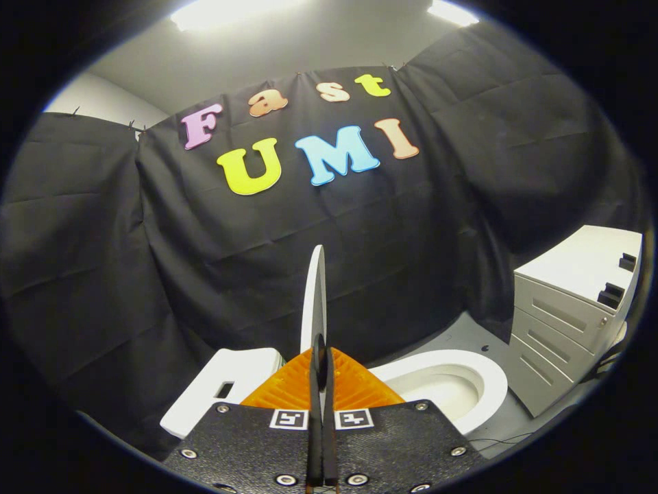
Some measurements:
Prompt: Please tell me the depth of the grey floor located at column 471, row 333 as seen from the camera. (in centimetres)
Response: 94.6 centimetres.

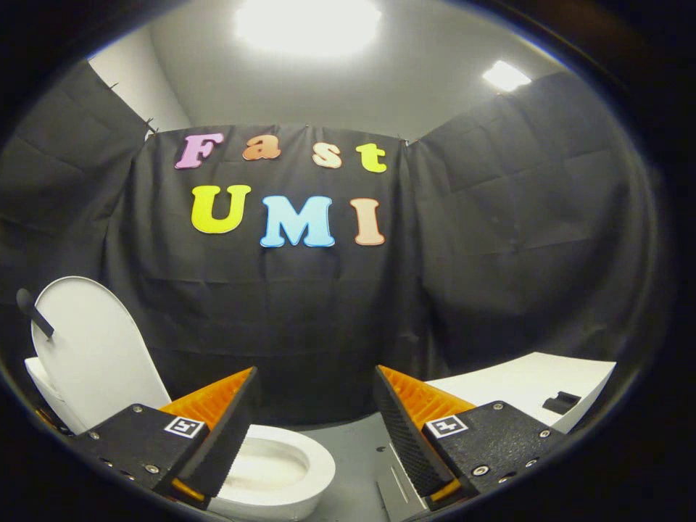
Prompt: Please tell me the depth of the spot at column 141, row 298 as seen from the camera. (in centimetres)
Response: 75.7 centimetres.

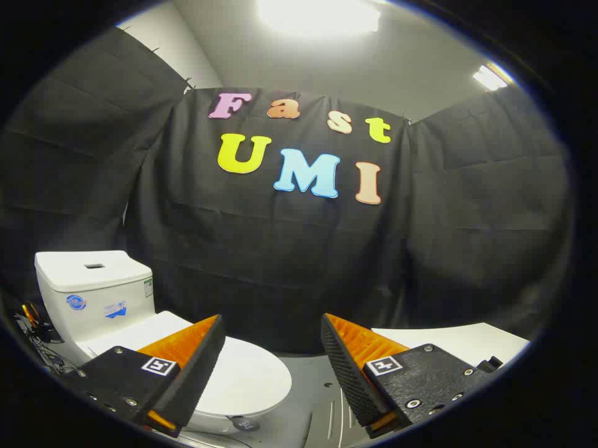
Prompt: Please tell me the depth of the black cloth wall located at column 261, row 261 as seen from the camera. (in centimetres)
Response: 97.9 centimetres.

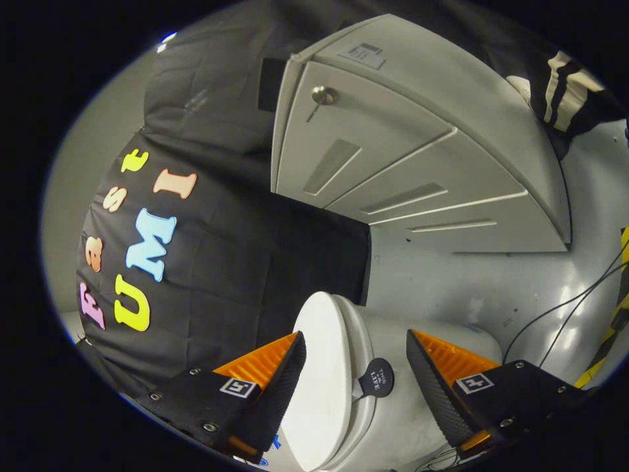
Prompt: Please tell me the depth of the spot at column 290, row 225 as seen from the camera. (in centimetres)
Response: 105.1 centimetres.

